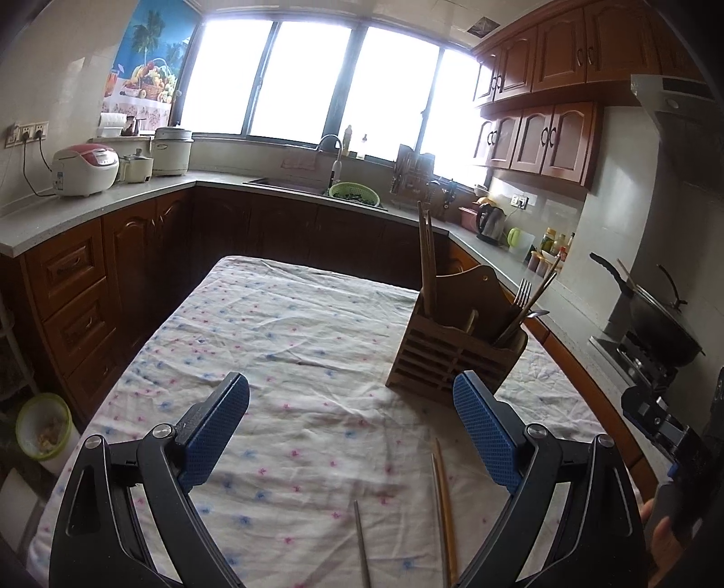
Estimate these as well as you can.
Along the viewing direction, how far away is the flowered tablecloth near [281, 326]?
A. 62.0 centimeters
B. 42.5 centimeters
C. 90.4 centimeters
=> B
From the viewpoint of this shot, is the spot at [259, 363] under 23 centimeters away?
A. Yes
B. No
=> B
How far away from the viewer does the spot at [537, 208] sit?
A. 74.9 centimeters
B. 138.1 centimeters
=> B
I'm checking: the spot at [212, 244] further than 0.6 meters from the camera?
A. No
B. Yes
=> B
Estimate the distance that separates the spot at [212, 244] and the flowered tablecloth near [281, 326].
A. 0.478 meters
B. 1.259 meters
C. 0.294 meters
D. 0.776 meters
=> B
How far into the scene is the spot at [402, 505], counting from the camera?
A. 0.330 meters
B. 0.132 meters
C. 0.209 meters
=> C
